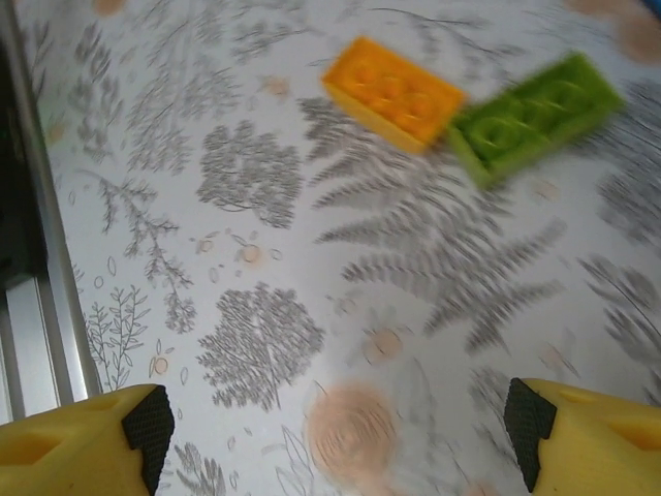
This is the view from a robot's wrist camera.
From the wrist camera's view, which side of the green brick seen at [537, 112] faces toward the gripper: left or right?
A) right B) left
B
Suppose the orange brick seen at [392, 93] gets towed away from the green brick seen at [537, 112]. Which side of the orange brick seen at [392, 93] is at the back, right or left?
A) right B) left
A
